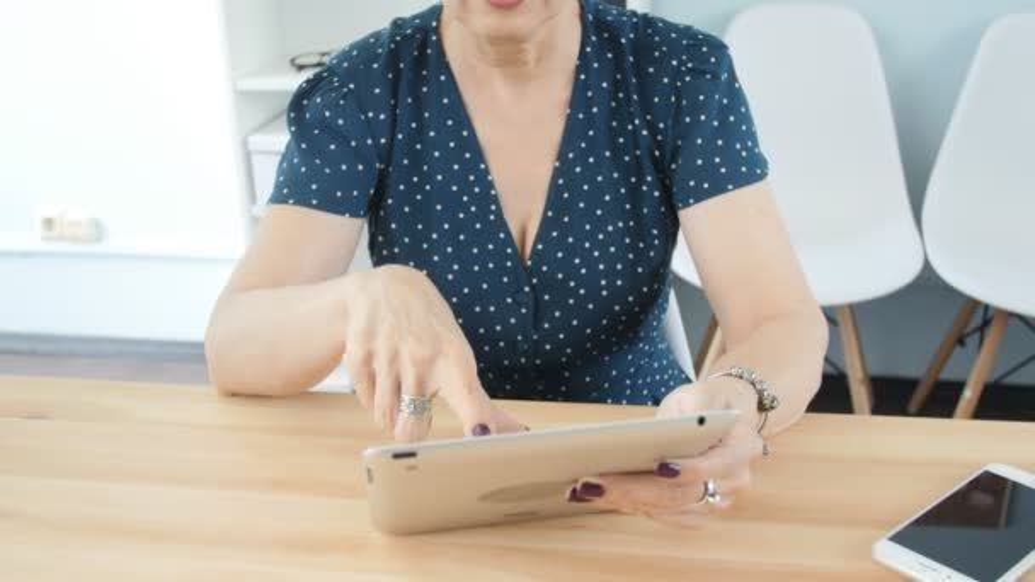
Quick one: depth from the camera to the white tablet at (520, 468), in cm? Approx. 100.3 cm
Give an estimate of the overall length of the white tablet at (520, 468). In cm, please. Approx. 23.0 cm
